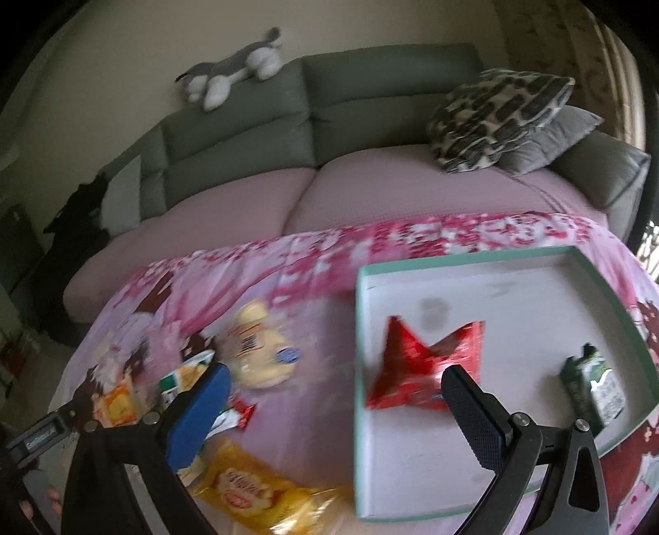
The cream round-shaped packet at 259,350 is how far from the spot at 128,240? I need it in centimeters.
~104.7 centimeters
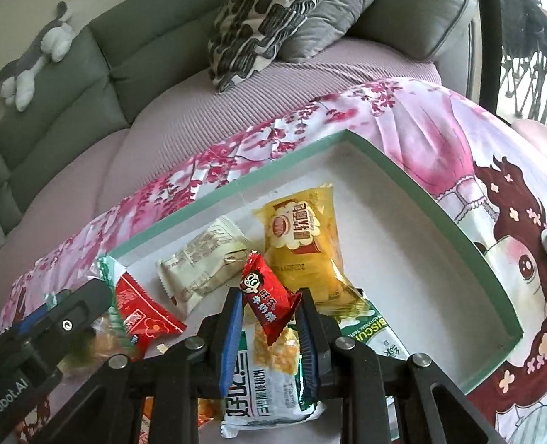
The yellow bread packet at 303,242 is how far from the small red candy packet at 266,300? I need it in centimeters.
~4.1 centimeters
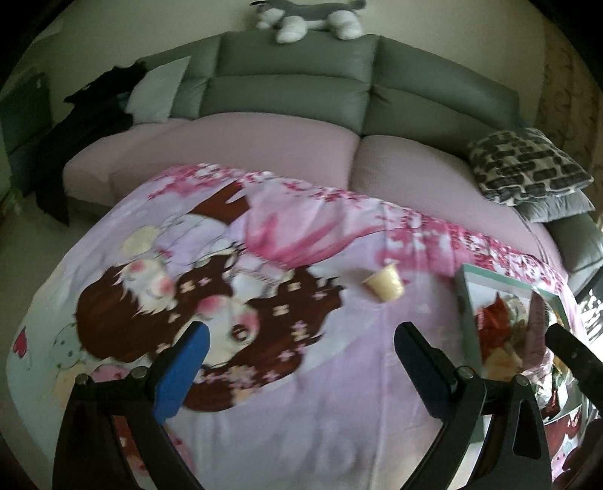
The spot at 318,143 is how far from the small yellow jelly cup at 384,284? I need it in centimeters.
~50.8 centimeters
